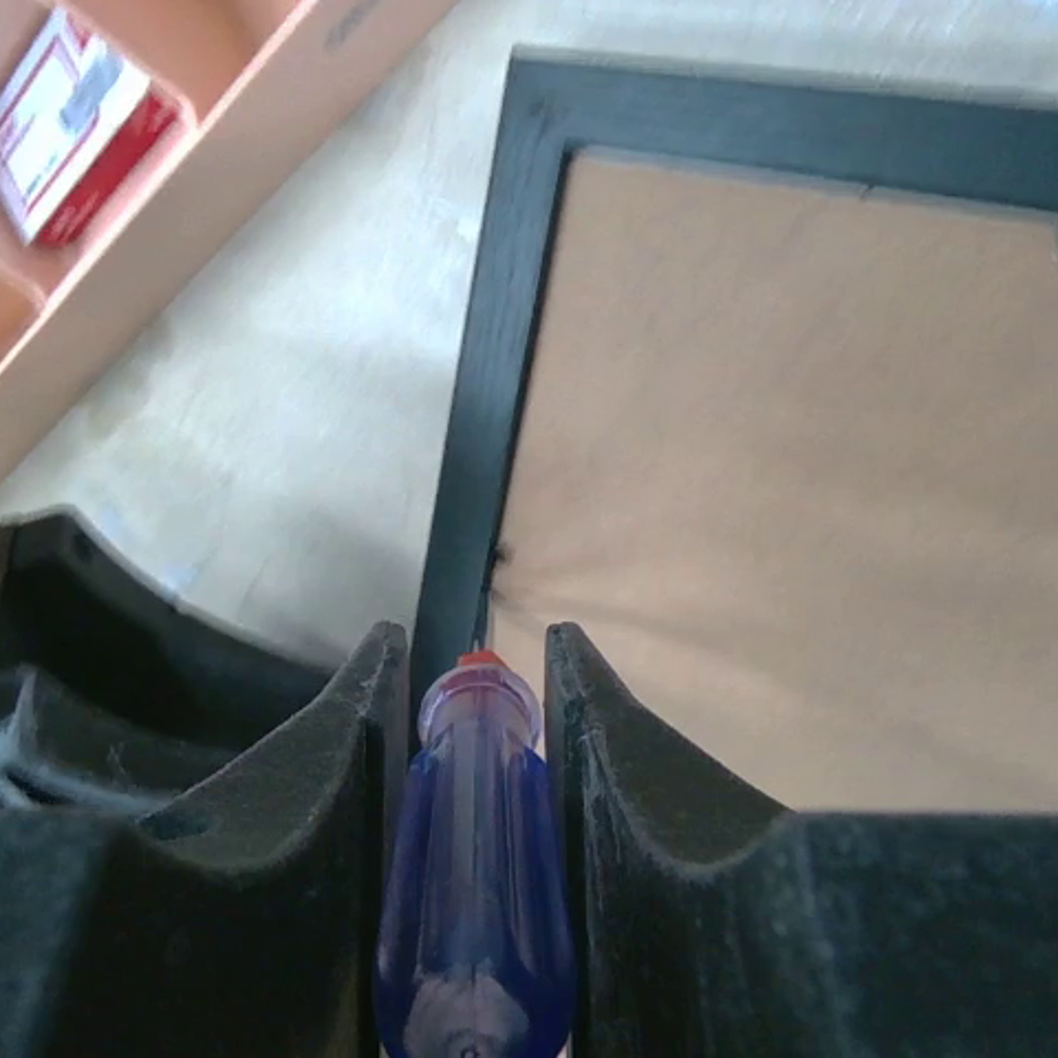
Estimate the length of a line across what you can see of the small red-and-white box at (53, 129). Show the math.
Physical span ≈ 4.2 cm
Endpoints: (7, 86), (115, 187)
Span in pixels = √((115 − 7)² + (187 − 86)²) = 148 px
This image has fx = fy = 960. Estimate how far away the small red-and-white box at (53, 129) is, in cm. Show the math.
Depth = focal length × physical span ÷ span in pixels = 960 × 4.2 ÷ 148 = 27.2 cm
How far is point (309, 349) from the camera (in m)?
0.287
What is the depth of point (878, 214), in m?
0.190
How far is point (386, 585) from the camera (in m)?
0.289
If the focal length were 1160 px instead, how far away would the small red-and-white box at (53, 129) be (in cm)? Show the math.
Depth = focal length × physical span ÷ span in pixels = 1160 × 4.2 ÷ 148 = 32.9 cm
